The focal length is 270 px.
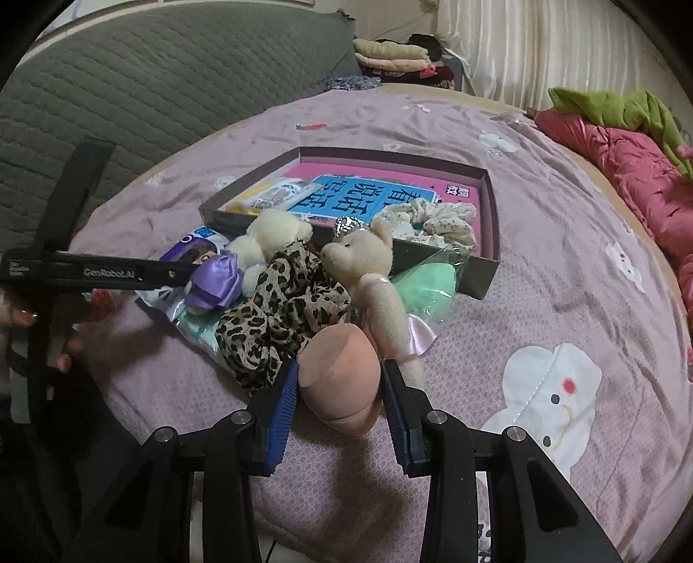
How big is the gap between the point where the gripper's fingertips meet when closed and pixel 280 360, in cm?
3.3

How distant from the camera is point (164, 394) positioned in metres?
0.157

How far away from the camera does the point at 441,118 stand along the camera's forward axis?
0.557m

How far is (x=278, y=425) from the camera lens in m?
0.074

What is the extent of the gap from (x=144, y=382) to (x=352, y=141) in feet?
1.653

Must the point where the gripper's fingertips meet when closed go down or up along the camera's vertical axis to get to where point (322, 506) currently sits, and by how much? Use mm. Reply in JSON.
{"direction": "down", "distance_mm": 75}

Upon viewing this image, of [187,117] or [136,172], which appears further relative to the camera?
[187,117]

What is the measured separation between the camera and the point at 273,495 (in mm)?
114

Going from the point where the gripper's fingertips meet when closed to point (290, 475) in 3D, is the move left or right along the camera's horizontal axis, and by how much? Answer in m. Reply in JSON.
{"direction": "left", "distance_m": 0.029}

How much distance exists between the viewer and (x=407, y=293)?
0.155 m

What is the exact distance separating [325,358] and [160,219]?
1.113ft

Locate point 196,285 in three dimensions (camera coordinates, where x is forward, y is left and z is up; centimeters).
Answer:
(16.3, 9.9, 0.7)

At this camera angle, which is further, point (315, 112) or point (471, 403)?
point (315, 112)

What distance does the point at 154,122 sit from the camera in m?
0.472

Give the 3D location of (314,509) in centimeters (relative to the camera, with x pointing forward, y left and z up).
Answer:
(10.9, 1.5, -11.4)

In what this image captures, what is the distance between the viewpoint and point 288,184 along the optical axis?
29.8 centimetres

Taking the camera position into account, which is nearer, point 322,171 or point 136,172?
point 322,171

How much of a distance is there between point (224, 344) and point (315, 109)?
2.488 feet

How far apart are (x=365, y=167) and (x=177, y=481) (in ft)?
1.375

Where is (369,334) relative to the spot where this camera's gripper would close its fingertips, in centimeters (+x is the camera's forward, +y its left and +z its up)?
(0.6, -1.3, 1.7)

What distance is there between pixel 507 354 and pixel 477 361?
0.024m

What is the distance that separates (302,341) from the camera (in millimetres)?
135

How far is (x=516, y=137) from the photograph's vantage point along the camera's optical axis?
0.488 meters

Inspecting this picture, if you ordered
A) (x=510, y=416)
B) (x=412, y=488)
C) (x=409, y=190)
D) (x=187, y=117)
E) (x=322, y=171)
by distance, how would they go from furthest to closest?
1. (x=187, y=117)
2. (x=322, y=171)
3. (x=409, y=190)
4. (x=510, y=416)
5. (x=412, y=488)

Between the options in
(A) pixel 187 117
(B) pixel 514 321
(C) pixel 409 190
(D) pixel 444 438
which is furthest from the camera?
(A) pixel 187 117

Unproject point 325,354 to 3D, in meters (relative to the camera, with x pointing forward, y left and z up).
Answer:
(0.110, 0.007, -0.024)

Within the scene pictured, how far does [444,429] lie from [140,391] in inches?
8.39
